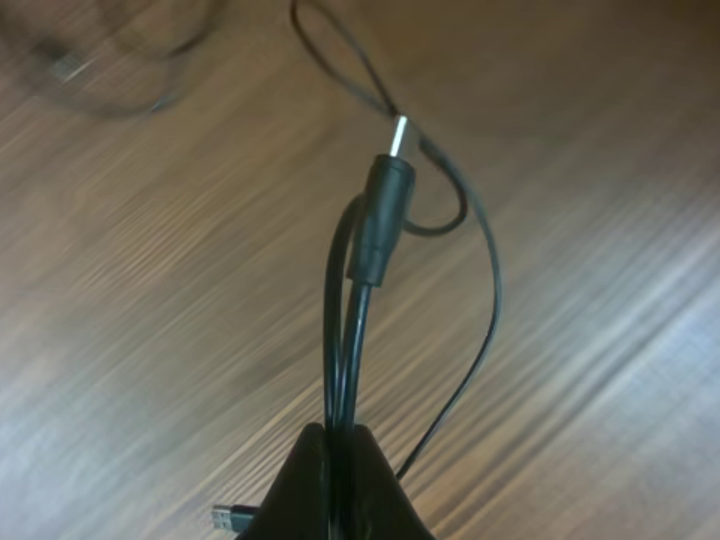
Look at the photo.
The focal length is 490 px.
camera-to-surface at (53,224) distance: 308 millimeters
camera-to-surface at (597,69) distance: 344 millimeters
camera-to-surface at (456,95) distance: 334 millimeters
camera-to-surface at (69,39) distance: 310 millimeters
